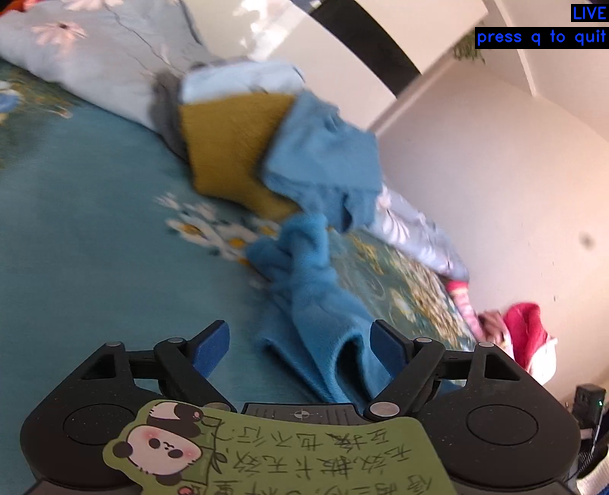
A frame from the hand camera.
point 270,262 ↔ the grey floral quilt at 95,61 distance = 17.6 inches
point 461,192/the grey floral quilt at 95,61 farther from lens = point 461,192
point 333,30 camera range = 51.1 inches
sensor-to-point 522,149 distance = 74.3 inches
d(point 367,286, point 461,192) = 93.9 inches
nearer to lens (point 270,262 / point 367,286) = point 270,262
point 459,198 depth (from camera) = 91.8 inches
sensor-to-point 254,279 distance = 12.9 inches
